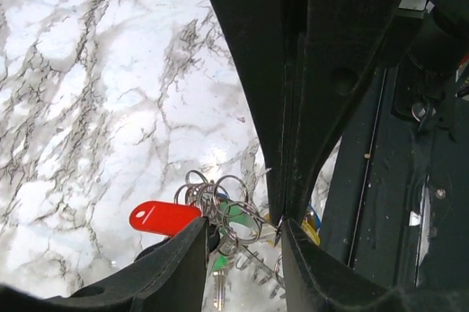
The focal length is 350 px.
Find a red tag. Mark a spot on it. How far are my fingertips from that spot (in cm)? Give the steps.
Where the fingertips would meet: pixel (244, 226), depth ≈ 14.9 cm
Red tag: pixel (152, 217), depth ≈ 20.2 cm
Ahead = object depth − fingertip depth = 20.2 − 14.9 = 5.3 cm
Right of the fingertips ≈ -5.5 cm
Down from the fingertips ≈ 0.2 cm
Straight-line distance = √(ahead² + right² + down²) = √(5.3² + (-5.5)² + 0.2²) = 7.6 cm
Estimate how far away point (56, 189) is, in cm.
32.3
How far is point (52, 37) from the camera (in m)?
0.393
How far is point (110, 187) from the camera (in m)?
0.330
